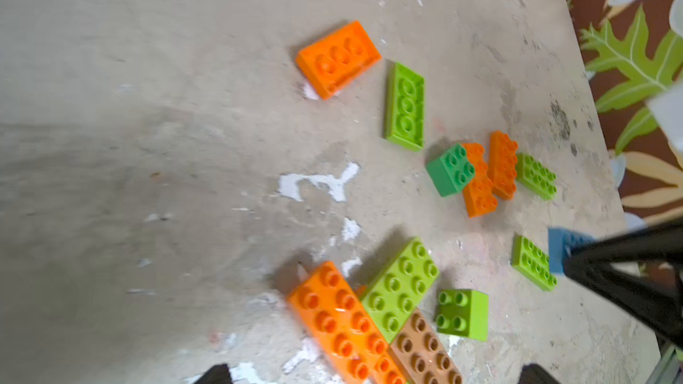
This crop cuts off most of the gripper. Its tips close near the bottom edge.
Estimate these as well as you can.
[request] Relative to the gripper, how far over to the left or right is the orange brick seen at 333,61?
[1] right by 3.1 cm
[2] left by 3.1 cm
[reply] 2
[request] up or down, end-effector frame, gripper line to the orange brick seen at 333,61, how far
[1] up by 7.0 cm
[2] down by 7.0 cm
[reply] 1
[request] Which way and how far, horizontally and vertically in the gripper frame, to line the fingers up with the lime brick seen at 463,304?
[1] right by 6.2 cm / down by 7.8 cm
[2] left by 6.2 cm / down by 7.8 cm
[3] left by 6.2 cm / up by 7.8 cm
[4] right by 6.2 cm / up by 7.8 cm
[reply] 1
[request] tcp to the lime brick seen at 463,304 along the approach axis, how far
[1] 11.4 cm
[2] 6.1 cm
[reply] 1
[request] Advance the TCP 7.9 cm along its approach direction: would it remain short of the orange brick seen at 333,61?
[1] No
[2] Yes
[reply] 2
